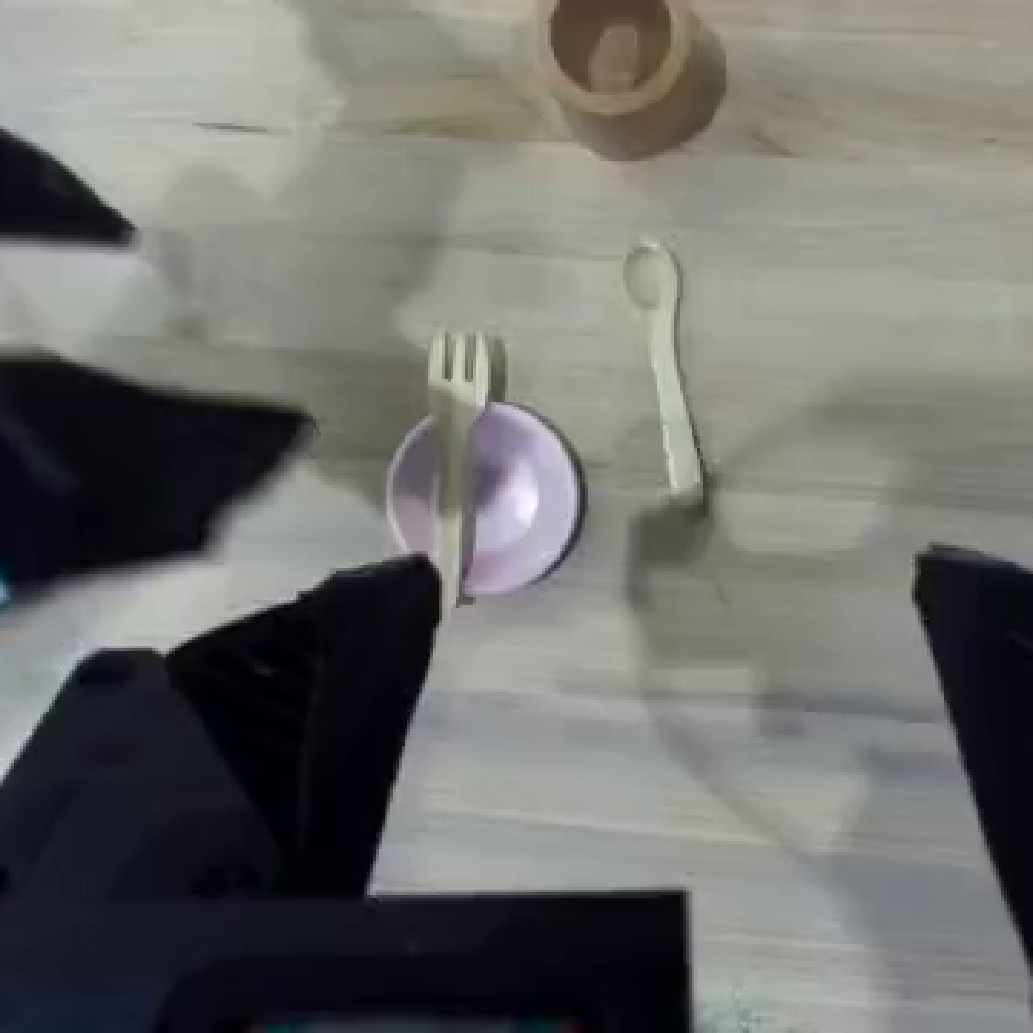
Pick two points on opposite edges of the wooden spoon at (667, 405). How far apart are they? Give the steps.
Physical size ≈ 10.9 cm
Edge pixels: (647, 239), (680, 503)
Apparent size = √((680 - 647)² + (503 - 239)²) = 266 px
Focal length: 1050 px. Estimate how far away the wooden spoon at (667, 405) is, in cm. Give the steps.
Depth = focal length · physical size / apparent size = 1050 · 10.9 / 266 = 43.0 cm
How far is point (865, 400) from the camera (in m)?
0.426
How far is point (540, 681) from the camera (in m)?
0.441
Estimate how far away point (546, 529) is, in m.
0.429
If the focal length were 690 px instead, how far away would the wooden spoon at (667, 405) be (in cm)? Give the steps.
Depth = focal length · physical size / apparent size = 690 · 10.9 / 266 = 28.3 cm
